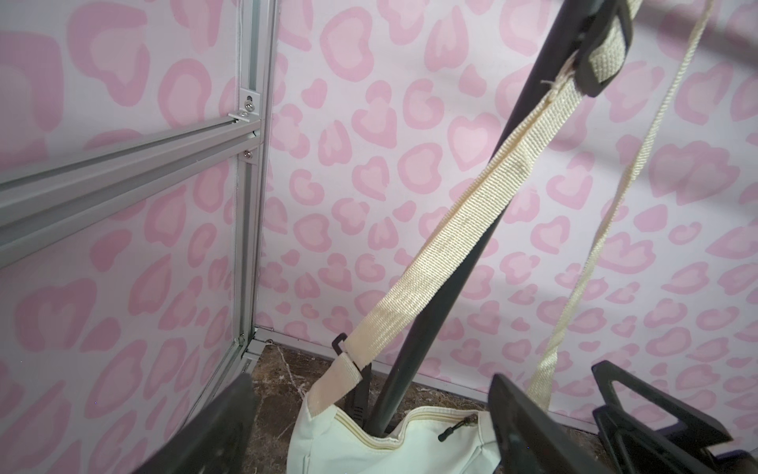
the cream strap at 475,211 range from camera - 15.0 centimeters
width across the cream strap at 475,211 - 2.5 centimeters
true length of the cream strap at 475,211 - 27.9 centimeters
